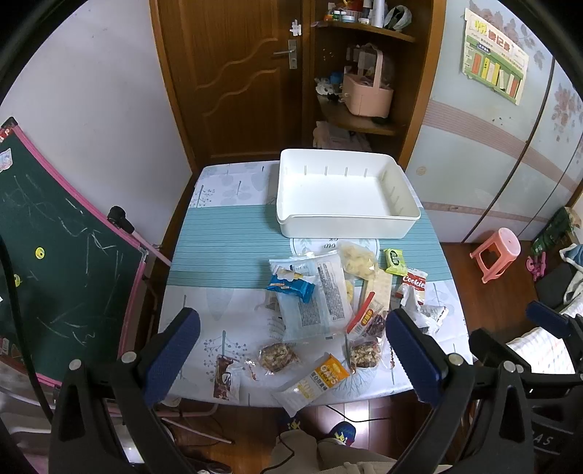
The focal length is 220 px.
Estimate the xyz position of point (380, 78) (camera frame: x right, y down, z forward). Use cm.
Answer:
(35.2, -65.6, 63.9)

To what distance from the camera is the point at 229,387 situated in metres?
0.312

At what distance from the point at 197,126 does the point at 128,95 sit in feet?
2.016

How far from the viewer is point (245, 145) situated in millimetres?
1442

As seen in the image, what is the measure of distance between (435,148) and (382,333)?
81.1cm

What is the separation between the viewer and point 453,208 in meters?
1.006

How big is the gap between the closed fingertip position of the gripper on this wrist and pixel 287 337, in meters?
0.221

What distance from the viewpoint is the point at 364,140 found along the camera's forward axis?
1.085m

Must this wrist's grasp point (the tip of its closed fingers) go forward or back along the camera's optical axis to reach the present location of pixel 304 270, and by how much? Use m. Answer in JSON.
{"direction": "forward", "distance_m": 0.248}

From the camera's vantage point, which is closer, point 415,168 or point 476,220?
point 415,168

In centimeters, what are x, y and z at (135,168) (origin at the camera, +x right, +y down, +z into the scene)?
(-79.8, -40.3, 90.5)

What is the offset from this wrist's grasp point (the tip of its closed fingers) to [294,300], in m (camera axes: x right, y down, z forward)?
(0.008, 0.049, 0.218)

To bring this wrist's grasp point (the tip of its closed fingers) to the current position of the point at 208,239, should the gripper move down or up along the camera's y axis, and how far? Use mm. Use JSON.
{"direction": "up", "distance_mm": 52}

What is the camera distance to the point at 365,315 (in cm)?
34.7

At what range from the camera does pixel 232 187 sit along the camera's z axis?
60.7 centimetres

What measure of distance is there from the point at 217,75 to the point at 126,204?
0.906 m

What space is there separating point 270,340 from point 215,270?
0.624 feet

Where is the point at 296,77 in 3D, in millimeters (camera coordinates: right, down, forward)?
(36, -990, 1033)

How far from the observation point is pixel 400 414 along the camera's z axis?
0.750m

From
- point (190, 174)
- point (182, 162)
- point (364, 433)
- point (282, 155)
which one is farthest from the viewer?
point (190, 174)

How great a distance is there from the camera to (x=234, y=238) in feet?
1.667

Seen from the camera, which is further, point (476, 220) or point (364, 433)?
point (476, 220)

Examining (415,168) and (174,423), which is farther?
(415,168)

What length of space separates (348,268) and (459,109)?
80.6cm

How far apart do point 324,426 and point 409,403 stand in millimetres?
430

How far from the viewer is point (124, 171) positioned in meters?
0.821

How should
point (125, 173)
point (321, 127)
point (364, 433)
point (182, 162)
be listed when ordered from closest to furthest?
point (364, 433) < point (125, 173) < point (321, 127) < point (182, 162)
